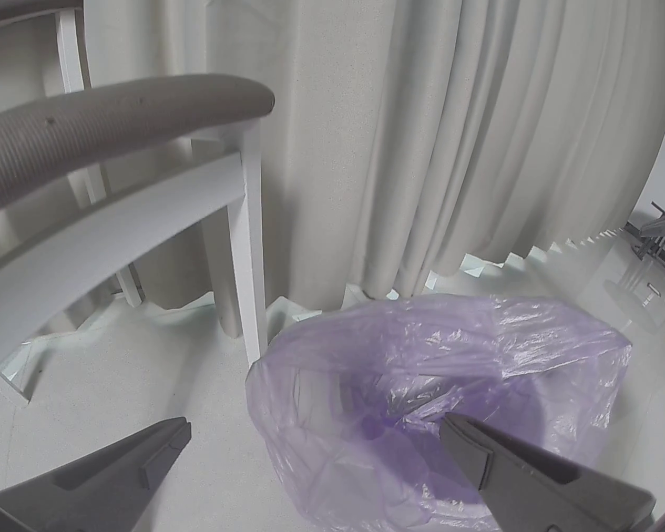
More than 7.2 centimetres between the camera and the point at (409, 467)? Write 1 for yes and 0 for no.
1
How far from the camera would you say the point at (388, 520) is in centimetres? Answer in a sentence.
The point at (388, 520) appears at a camera distance of 14.2 centimetres.
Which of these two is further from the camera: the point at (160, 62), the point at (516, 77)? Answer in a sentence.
Seen from the camera, of the point at (160, 62) and the point at (516, 77) the further one is the point at (516, 77).
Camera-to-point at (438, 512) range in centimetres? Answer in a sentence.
In this image, the depth of the point at (438, 512) is roughly 14.6 centimetres.
